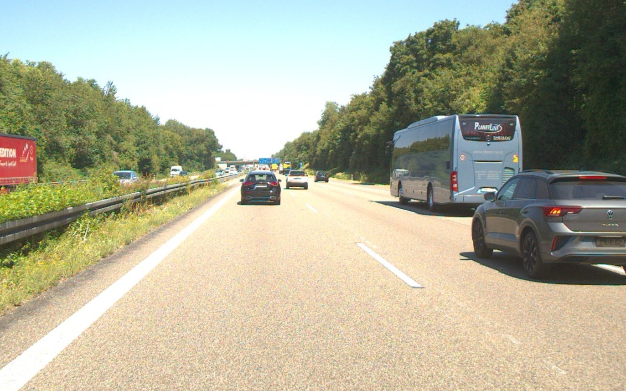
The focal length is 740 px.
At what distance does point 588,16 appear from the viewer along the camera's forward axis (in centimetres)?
4143

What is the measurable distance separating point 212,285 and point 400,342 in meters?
3.82

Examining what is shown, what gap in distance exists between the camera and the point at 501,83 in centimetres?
5750

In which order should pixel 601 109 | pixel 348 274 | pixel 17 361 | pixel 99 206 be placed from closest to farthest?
pixel 17 361, pixel 348 274, pixel 99 206, pixel 601 109

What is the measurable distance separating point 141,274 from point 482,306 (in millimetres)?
4930

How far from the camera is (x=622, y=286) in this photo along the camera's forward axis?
10.3 meters

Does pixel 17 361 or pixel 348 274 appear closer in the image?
pixel 17 361

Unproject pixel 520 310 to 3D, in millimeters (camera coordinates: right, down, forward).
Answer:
(2325, 1222, 8452)

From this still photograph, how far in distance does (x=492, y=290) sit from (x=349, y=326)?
10.4 ft

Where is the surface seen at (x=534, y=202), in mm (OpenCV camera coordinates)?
(3360, 95, 11404)

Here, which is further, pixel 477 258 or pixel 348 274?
pixel 477 258

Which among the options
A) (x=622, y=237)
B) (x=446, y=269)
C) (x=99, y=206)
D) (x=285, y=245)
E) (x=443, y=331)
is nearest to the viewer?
(x=443, y=331)

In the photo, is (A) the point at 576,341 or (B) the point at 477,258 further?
(B) the point at 477,258

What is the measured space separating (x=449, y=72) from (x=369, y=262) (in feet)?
191

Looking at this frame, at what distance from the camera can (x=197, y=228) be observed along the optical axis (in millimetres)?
19017

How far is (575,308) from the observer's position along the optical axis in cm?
859

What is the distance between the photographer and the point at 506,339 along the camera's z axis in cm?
684

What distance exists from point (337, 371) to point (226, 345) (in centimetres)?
123

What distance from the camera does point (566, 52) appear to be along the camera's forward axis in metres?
42.5

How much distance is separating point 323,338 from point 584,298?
410cm

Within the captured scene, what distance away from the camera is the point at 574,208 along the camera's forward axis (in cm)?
950

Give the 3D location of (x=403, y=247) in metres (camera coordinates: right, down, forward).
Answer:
(1.81, 1.00, 14.97)

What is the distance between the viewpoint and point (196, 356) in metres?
6.11
